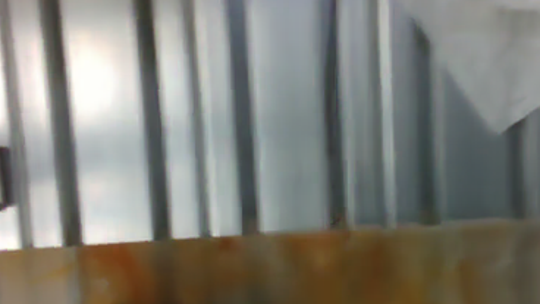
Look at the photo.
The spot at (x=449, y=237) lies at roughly 29 centimeters from the camera.
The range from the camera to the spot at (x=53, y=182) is 30 centimeters.
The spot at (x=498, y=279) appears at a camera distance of 29 centimeters.
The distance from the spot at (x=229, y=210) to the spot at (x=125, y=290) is 6 centimeters.
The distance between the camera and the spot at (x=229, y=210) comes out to 30 centimeters.
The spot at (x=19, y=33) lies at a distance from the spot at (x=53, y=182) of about 7 centimeters.
